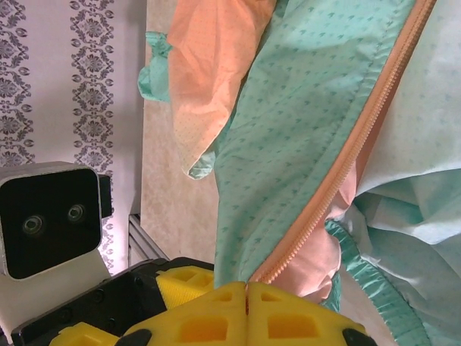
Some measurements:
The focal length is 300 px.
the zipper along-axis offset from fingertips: 9 mm
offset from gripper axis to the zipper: 8 mm to the right, then 1 mm up
